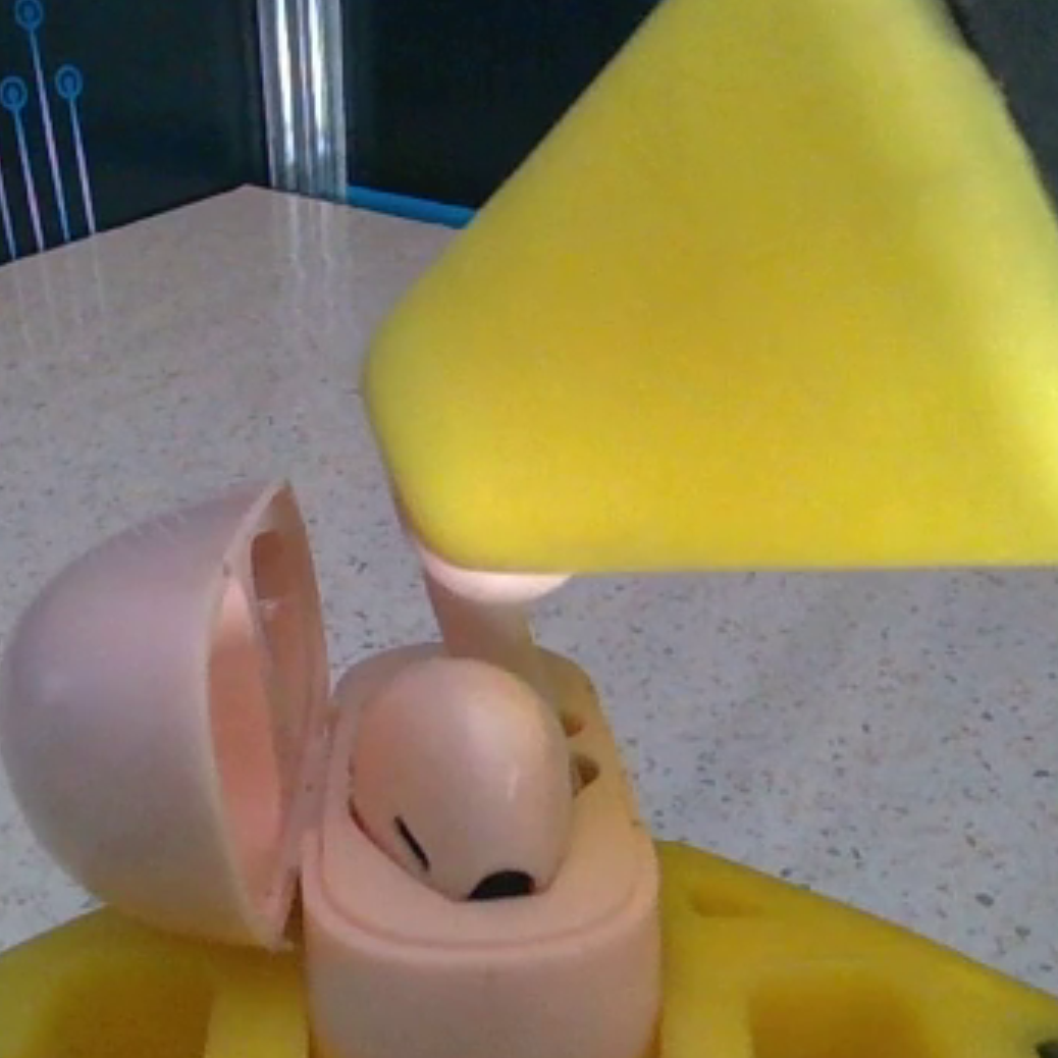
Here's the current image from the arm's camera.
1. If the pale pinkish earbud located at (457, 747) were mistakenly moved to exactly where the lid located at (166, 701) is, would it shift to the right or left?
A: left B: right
A
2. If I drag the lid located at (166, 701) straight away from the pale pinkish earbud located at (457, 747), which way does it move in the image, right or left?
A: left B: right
A
